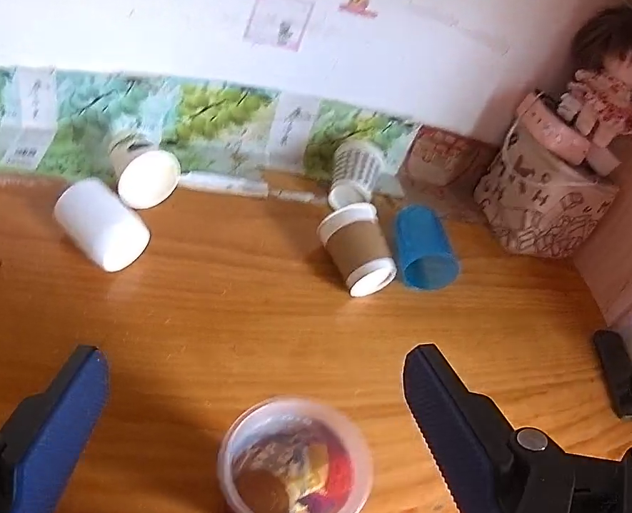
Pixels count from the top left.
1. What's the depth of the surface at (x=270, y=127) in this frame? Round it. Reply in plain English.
Somewhere near 60 cm.
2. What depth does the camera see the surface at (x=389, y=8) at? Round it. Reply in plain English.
The surface at (x=389, y=8) sits about 49 cm away.
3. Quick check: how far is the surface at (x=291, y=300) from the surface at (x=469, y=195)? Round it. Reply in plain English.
Approximately 43 cm.
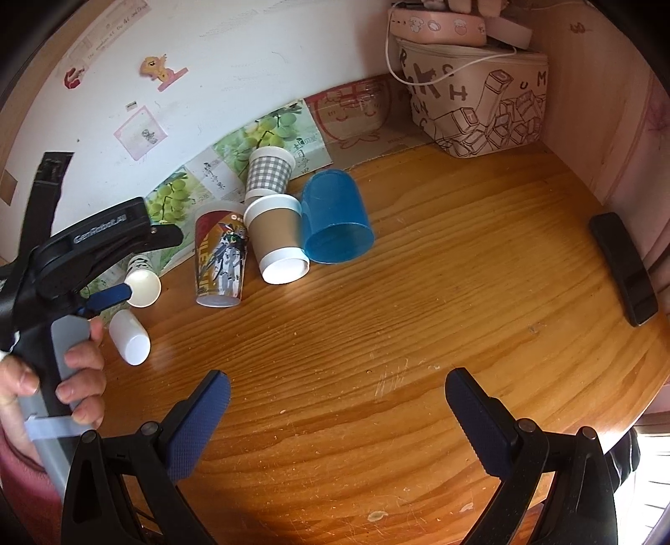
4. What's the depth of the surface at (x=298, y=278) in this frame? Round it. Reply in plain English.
Somewhere near 29 cm.
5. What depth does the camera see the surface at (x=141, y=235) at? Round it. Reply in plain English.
The surface at (x=141, y=235) sits about 13 cm away.
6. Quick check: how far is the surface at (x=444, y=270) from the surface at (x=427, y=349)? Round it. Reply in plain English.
Approximately 8 cm.
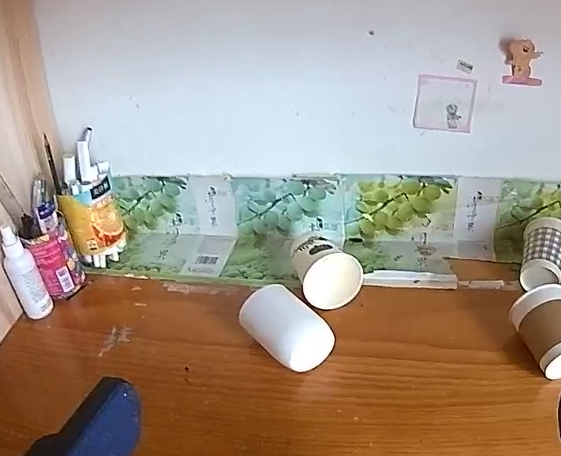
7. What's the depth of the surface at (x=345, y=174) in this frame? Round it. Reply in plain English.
Somewhere near 65 cm.
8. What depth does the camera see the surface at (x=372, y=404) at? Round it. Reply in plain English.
The surface at (x=372, y=404) sits about 47 cm away.
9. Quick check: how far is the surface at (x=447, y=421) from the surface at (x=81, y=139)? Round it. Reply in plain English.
Approximately 61 cm.
